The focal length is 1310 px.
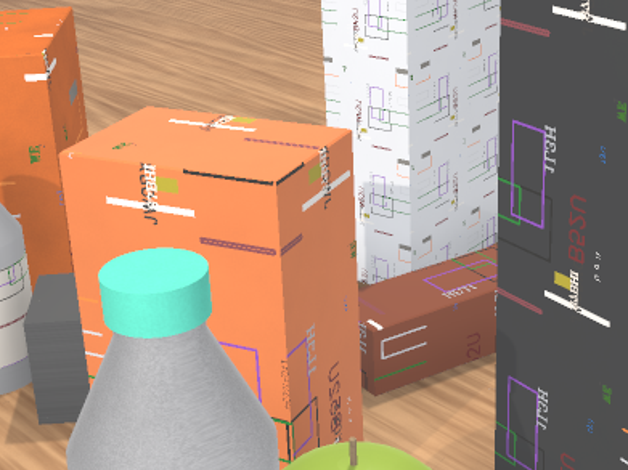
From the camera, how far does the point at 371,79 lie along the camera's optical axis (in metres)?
0.702

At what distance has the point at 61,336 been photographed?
60.8cm

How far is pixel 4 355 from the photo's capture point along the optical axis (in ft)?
2.127

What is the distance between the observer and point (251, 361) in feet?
1.630

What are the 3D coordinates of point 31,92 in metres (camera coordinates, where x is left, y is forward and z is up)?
(0.146, 0.668, 0.074)

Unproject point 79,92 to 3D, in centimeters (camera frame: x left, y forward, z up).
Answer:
(13.8, 76.4, 8.4)

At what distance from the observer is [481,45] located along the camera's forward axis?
0.737 metres

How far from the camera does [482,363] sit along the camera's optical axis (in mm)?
663

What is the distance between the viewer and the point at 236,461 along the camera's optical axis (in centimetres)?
35.4

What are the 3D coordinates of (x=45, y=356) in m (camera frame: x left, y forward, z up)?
(0.127, 0.612, -0.058)

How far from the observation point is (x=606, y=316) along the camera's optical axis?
1.524 ft

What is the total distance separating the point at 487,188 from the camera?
2.550 feet
